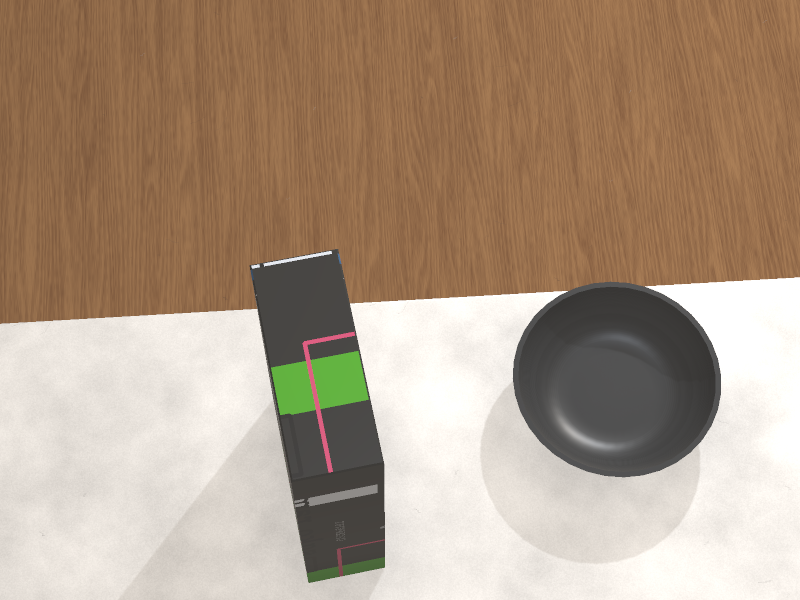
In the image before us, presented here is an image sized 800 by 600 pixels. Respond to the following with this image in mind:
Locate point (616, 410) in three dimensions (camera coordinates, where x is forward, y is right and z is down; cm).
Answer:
(94.8, 11.7, 6.0)

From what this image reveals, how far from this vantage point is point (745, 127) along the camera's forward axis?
196.5 cm

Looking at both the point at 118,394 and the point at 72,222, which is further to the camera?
the point at 72,222

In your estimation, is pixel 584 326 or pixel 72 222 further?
pixel 72 222

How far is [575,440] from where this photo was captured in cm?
93.8

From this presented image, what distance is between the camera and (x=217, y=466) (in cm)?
93.9

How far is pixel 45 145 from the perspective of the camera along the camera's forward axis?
1951 mm

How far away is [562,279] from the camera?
1.89 m

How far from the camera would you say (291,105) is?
77.68 inches

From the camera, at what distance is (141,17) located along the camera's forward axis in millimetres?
2017

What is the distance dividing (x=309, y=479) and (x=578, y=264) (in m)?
1.17

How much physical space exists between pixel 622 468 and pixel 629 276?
98.8 centimetres

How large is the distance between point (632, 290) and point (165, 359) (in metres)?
0.26

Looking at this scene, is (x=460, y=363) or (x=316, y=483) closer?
(x=316, y=483)

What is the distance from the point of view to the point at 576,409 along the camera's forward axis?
94.8cm

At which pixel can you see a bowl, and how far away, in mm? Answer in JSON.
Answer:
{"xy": [617, 379], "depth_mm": 955}

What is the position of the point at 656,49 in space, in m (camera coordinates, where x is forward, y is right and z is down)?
(2.005, 0.292, -0.286)

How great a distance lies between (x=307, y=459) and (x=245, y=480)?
0.616ft
